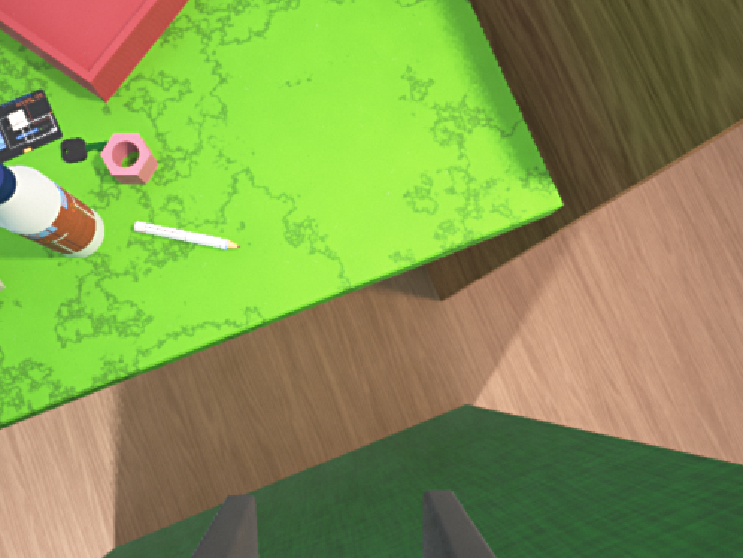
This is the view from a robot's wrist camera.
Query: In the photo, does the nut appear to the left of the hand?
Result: Yes
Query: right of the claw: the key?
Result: No
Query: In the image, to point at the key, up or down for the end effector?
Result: up
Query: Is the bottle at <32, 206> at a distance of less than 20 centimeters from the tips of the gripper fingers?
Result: No
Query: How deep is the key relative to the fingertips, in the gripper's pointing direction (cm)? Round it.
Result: 34
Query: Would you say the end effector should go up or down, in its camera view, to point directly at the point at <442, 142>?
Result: up
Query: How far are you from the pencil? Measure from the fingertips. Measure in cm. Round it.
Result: 35
